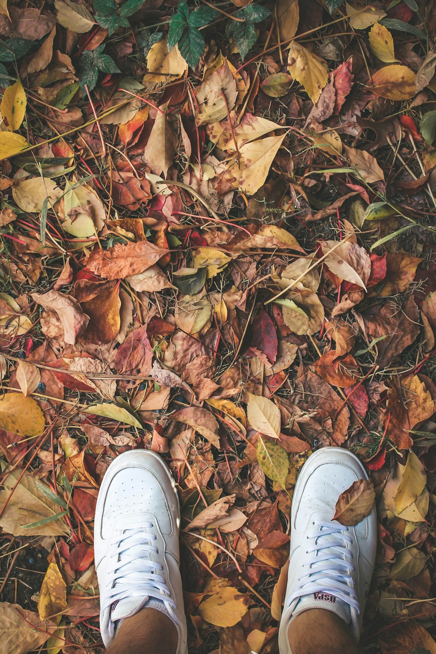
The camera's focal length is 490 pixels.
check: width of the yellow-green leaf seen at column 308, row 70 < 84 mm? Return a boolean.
true
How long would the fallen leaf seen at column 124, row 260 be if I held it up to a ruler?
115 mm
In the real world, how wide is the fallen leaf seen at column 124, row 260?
46 mm
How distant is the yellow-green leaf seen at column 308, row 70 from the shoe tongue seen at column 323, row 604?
714 mm
